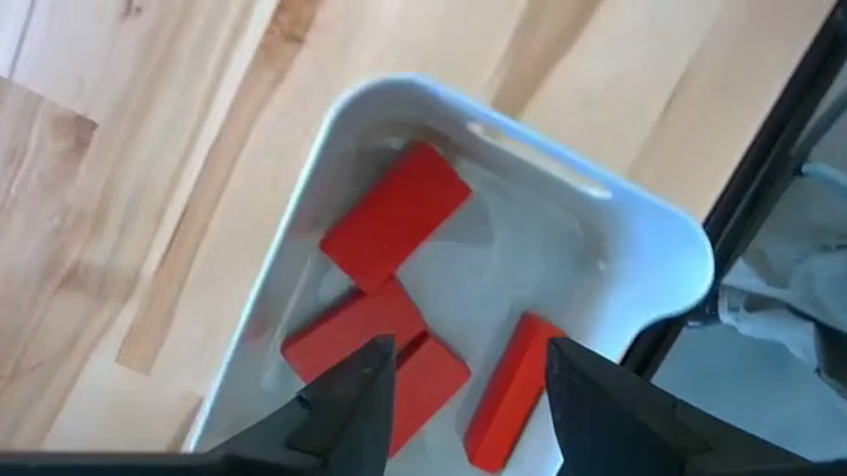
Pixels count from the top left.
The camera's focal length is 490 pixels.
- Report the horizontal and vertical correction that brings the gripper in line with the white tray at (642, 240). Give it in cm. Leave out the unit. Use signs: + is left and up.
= -7.2, 0.3
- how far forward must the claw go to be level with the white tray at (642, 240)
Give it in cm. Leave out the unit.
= 8.9
